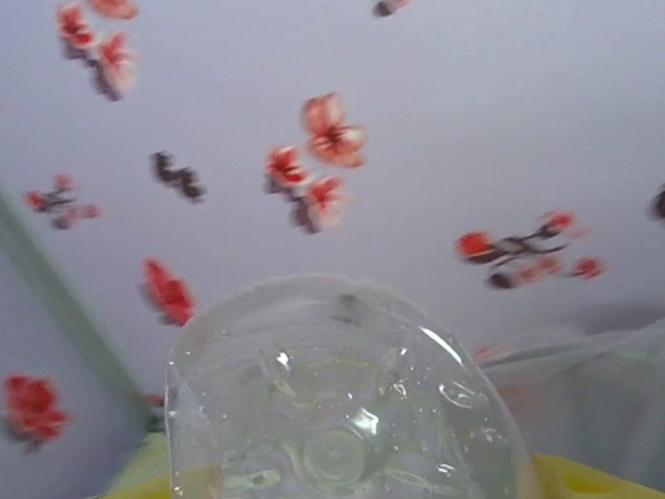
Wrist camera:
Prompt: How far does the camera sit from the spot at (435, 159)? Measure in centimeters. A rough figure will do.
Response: Approximately 48 centimeters.

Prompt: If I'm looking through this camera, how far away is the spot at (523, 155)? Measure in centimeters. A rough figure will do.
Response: Approximately 44 centimeters.

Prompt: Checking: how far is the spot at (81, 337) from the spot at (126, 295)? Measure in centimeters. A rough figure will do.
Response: Approximately 14 centimeters.

